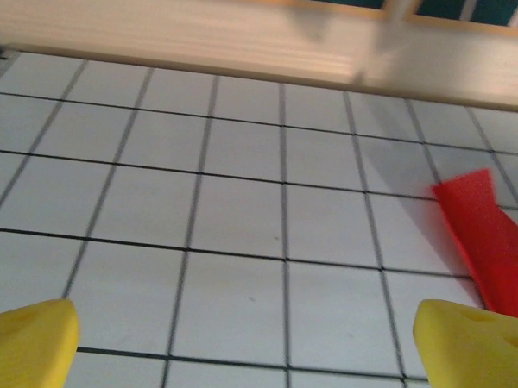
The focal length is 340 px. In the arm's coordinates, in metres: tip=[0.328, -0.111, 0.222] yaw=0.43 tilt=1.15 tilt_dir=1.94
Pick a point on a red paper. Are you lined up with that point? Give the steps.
Red paper: pixel (484, 233)
Where the gripper would land, going straight down: below the picture
Gap right in the picture ≈ 0.282 m
Gap up in the picture ≈ 0.159 m
Picture right, in the arm's axes = (cos(yaw), sin(yaw)) = (cos(0.43), sin(0.43)) = (0.909, 0.417)
Picture up, in the arm's axes = (-sin(yaw), cos(yaw)) = (-0.417, 0.909)
Move = gap right · picture right + gap up · picture up = 0.282 · (0.909, 0.417) + 0.159 · (-0.417, 0.909) = (0.190, 0.262) m
Goal = tip + move = (0.328, -0.111) + (0.190, 0.262) = (0.518, 0.151) m
Distance to move = √(0.190² + 0.262²) = 0.324 m
Lined up (within 0.02 m)? 0.324 ≥ 0.02, so no
